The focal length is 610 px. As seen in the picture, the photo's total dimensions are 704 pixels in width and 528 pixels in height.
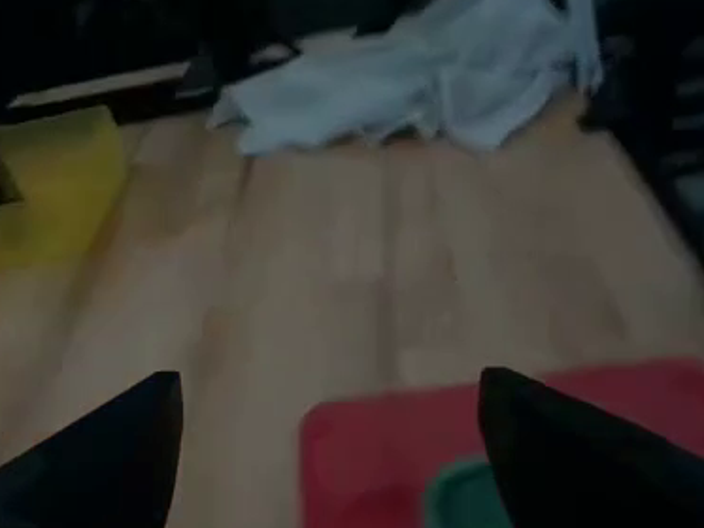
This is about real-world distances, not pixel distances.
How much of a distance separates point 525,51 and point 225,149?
319 millimetres

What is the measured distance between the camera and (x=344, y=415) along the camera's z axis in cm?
37.3

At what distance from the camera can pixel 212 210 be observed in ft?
1.900

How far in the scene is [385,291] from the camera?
45.7cm

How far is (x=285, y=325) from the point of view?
442 millimetres

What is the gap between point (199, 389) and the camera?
405mm

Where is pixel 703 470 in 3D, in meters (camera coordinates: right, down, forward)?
(0.040, 0.024, 0.074)

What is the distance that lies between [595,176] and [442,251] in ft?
0.496

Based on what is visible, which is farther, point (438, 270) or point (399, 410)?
point (438, 270)

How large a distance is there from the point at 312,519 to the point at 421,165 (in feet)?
1.171

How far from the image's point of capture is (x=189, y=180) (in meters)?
0.630

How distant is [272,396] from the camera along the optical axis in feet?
1.289

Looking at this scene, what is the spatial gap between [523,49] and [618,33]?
0.185 metres

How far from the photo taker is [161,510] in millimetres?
90

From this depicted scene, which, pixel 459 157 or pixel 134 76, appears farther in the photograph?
pixel 134 76

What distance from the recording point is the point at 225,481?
13.68 inches

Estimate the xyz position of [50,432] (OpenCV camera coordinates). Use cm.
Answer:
(-20.6, 11.5, 39.1)

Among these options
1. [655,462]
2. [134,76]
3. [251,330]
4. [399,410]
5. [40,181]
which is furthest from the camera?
[134,76]

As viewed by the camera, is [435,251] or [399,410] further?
[435,251]

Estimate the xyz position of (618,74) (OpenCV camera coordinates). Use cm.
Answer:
(30.3, -21.7, 75.3)

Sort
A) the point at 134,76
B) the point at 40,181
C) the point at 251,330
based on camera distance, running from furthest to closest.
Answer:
the point at 134,76 > the point at 40,181 > the point at 251,330

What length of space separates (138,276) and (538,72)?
16.84 inches

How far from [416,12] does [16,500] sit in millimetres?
735
